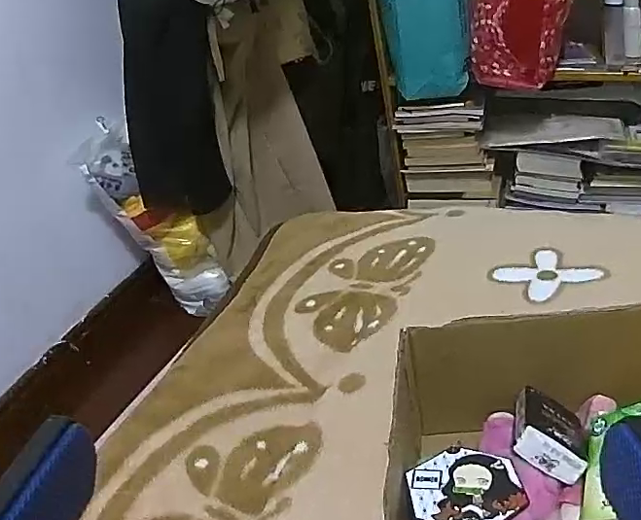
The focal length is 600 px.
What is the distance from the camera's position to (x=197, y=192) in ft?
4.078

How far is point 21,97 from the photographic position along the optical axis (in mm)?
1101

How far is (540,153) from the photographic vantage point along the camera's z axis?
4.035 feet

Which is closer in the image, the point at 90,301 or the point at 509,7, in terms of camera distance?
the point at 509,7

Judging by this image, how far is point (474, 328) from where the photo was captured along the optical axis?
35.9 cm

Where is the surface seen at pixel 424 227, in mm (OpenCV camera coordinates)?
(124, -38, 709)

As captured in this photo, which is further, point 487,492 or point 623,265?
point 623,265

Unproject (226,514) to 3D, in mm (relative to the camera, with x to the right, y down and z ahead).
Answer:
(-71, 189, 415)

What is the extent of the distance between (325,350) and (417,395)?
0.557 ft

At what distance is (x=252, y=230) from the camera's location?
4.460 ft

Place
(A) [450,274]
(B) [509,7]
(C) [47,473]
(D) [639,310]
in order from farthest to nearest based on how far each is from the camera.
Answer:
1. (B) [509,7]
2. (A) [450,274]
3. (D) [639,310]
4. (C) [47,473]

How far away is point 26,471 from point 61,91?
4.195ft

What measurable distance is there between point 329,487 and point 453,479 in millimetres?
124

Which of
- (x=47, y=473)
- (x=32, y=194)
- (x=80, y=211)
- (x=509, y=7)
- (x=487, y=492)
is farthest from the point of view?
(x=80, y=211)

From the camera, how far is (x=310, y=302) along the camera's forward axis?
0.626 m

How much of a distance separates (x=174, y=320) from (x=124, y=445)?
3.337 ft

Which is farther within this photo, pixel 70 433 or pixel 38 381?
pixel 38 381

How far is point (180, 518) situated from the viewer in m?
0.414

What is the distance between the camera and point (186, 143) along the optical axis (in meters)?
1.180

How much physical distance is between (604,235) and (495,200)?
27.76 inches

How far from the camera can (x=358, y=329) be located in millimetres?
573

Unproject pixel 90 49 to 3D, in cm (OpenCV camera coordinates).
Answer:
(-52.4, -47.4, 123.2)

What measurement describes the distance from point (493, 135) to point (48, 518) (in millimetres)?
1273
